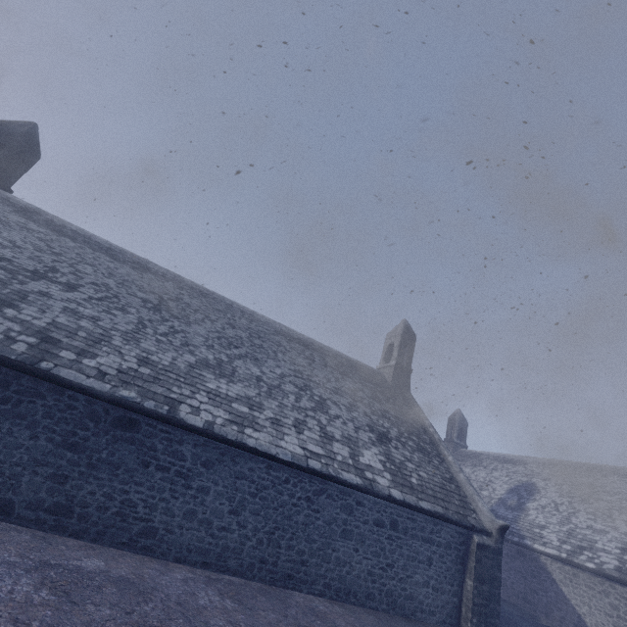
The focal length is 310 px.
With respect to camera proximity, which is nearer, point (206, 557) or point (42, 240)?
point (206, 557)

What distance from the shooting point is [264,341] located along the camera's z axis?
567 inches

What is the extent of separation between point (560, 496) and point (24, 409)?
2737 cm

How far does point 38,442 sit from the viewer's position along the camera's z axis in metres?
6.98

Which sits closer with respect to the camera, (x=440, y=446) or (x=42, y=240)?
(x=42, y=240)

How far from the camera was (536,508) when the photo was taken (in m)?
19.6

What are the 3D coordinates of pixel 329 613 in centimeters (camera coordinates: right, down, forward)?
(39, 725, 757)

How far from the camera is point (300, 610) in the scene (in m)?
7.18

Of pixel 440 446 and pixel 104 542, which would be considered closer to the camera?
pixel 104 542

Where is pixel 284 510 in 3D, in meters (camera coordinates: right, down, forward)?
(-0.80, 5.43, 8.62)

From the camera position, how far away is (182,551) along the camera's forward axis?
7.46 metres

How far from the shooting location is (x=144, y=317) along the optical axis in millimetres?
11078

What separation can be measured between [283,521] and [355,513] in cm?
226

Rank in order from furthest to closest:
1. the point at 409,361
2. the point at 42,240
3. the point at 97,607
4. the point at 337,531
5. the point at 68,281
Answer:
the point at 409,361 > the point at 42,240 > the point at 68,281 > the point at 337,531 > the point at 97,607

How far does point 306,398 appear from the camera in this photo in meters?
12.1

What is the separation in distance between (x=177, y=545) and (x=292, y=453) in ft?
11.3

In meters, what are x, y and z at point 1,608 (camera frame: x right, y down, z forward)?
(-4.15, 3.93, 4.17)

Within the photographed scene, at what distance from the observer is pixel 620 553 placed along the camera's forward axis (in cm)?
1484

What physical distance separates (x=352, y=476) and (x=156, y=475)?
5.52 m

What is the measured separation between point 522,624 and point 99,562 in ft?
55.0

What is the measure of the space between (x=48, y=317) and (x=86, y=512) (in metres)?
5.19

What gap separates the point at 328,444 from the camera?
10430mm

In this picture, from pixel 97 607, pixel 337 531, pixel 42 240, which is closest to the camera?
pixel 97 607
